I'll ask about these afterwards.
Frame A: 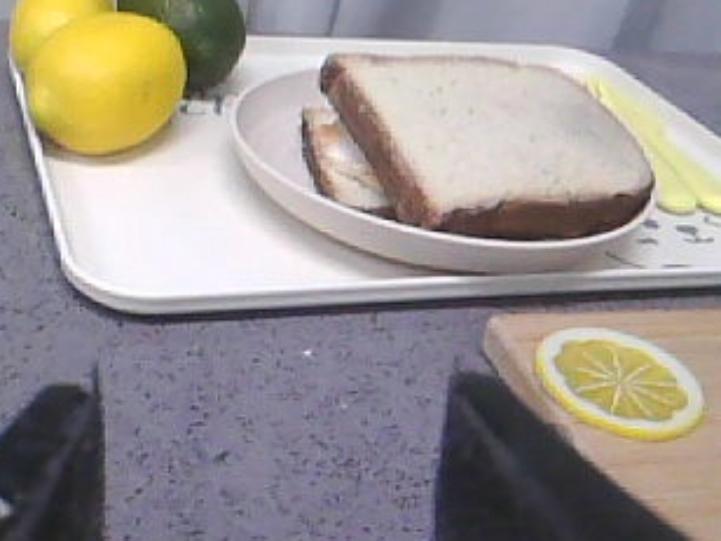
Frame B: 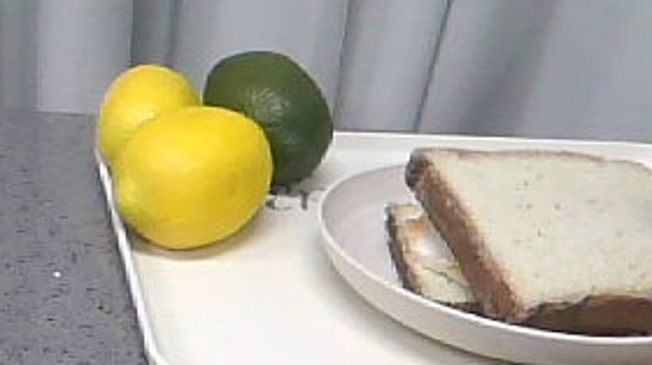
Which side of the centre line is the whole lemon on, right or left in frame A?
left

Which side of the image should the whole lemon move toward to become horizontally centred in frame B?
right

